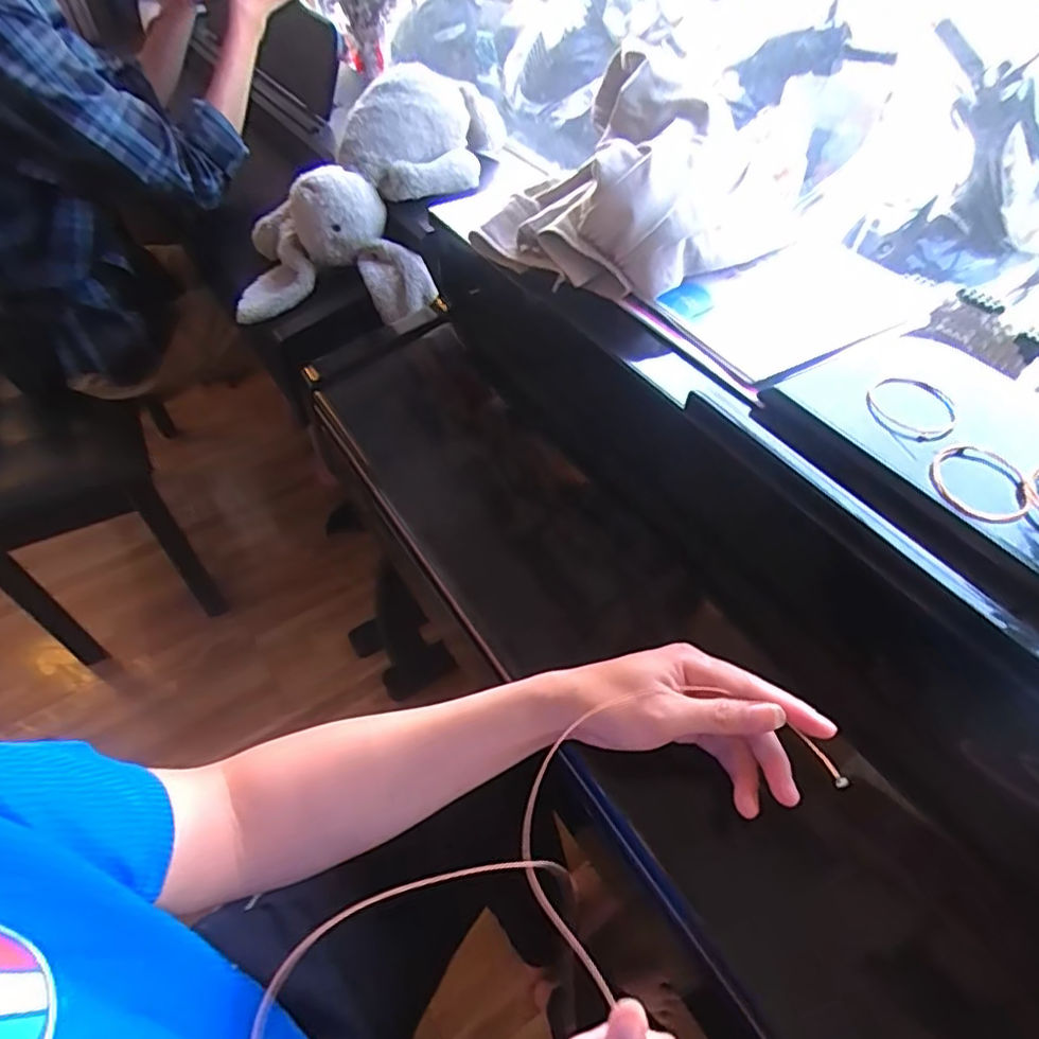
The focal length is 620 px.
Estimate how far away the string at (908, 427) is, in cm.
42.9
